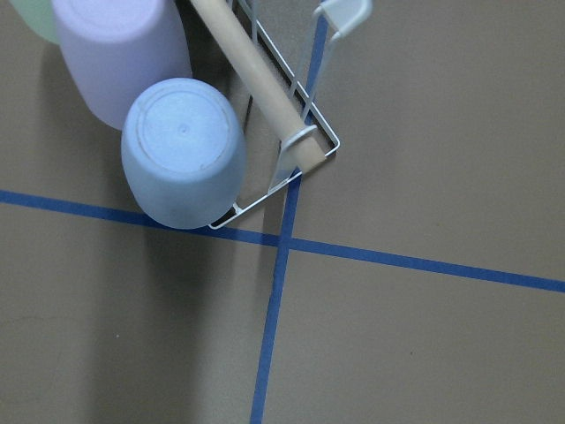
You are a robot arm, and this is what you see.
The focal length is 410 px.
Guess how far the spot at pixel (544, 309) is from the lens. 36.5 cm
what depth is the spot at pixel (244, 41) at 18.5 cm
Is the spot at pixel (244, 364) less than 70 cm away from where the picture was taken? yes
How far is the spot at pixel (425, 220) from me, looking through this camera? 36.2 cm
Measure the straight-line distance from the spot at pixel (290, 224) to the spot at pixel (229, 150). 16.5 cm
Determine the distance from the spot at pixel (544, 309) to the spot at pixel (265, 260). 25.5 cm
